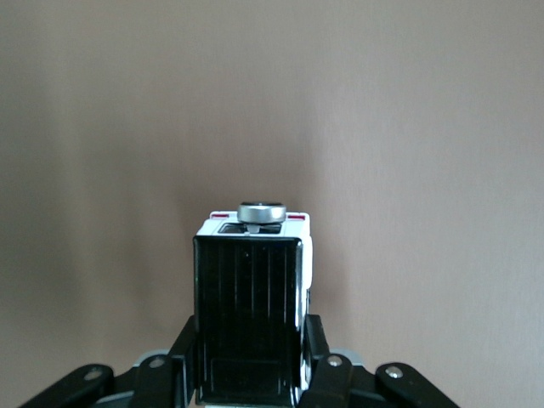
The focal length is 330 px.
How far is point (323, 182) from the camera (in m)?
0.169
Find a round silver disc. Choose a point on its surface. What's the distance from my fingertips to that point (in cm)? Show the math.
Where the fingertips would meet: pixel (253, 332), depth ≈ 16.4 cm
Round silver disc: pixel (256, 212), depth ≈ 12.9 cm
Forward = object depth - fingertip depth = 12.9 - 16.4 = -3.5 cm
Right of the fingertips ≈ 0.3 cm
Down from the fingertips ≈ -6.1 cm
Distance = sqrt(forward^2 + right^2 + down^2) = sqrt((-3.5)^2 + 0.3^2 + (-6.1)^2) = 7.0 cm
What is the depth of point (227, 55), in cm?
16.6
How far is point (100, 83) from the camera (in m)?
0.171
